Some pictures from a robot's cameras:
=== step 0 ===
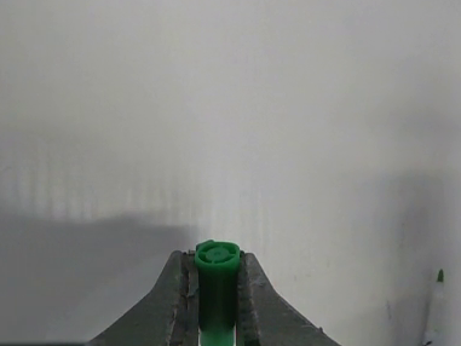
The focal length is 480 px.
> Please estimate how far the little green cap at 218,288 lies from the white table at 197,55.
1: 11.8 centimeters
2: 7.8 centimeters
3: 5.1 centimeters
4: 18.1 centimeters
2
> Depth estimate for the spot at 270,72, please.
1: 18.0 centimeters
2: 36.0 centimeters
1
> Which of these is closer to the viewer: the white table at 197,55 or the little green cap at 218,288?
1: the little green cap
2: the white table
1
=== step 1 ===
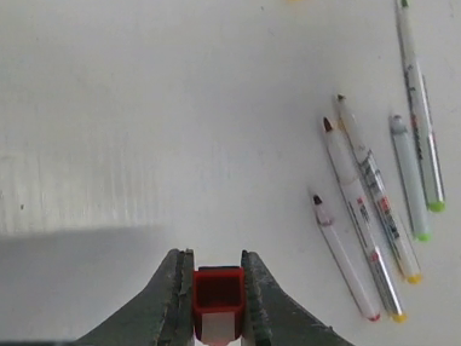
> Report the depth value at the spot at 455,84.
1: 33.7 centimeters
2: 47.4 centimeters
1
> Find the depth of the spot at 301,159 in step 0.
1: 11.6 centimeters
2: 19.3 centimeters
2
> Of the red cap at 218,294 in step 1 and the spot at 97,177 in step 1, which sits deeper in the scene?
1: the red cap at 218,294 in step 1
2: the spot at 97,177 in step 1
2
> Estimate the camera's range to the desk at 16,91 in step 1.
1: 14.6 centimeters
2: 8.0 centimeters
1
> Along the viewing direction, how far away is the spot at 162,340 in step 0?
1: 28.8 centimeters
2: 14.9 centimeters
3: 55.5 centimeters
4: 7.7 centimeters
4
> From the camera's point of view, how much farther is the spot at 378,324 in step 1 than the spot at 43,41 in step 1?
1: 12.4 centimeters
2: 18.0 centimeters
1
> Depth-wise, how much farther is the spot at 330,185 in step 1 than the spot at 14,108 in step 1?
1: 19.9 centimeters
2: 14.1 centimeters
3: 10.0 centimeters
3
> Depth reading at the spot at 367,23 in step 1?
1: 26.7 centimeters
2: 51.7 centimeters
1
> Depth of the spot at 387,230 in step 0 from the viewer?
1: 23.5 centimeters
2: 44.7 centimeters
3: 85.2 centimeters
1
